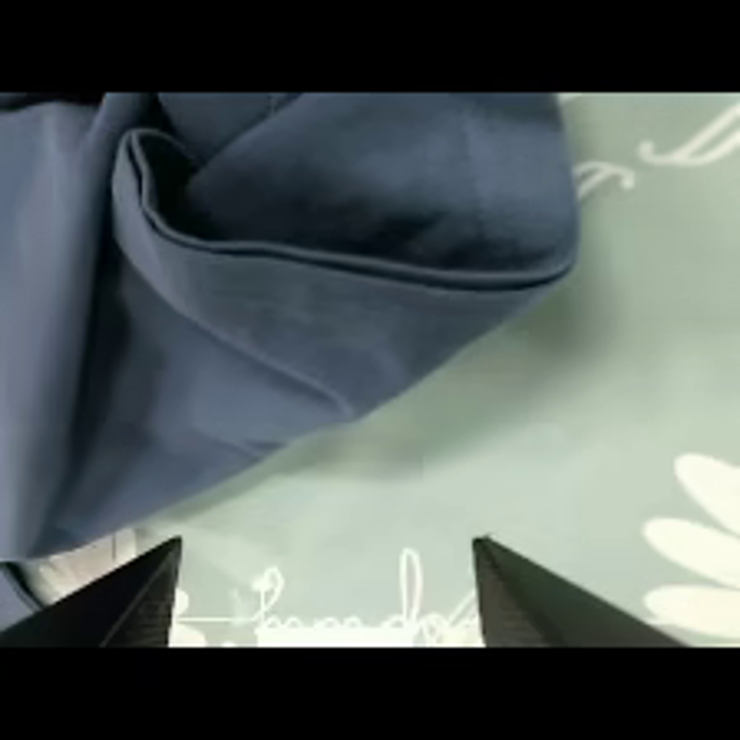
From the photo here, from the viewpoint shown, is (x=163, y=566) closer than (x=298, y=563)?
Yes

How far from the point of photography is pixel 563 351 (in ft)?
0.666

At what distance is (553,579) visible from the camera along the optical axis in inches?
6.50

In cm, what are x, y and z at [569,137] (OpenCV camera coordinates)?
(6.0, -6.6, 18.3)

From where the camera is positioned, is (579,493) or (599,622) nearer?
(599,622)

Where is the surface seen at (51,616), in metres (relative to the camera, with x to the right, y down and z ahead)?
(-0.051, 0.039, 0.143)

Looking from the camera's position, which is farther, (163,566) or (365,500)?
(365,500)

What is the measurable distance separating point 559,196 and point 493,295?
28 mm

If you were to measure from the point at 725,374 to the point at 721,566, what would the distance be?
0.175 ft

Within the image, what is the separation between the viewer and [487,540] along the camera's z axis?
19.3cm

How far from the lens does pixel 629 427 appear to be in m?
0.201

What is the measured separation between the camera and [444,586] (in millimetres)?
256

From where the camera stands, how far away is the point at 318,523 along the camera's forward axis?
0.281 metres

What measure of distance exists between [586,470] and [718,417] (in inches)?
1.48

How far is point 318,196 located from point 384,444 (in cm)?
8.4

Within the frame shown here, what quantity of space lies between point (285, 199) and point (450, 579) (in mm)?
134

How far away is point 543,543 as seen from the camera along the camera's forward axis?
0.228 meters

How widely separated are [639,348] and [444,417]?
0.203 feet

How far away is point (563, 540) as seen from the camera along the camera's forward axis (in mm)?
223

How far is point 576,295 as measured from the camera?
0.643 feet

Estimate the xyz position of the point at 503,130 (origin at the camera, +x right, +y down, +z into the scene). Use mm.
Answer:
(45, -69, 187)

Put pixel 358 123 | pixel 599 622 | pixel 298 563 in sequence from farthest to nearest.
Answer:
pixel 298 563, pixel 358 123, pixel 599 622

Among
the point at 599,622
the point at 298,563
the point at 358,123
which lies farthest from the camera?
the point at 298,563
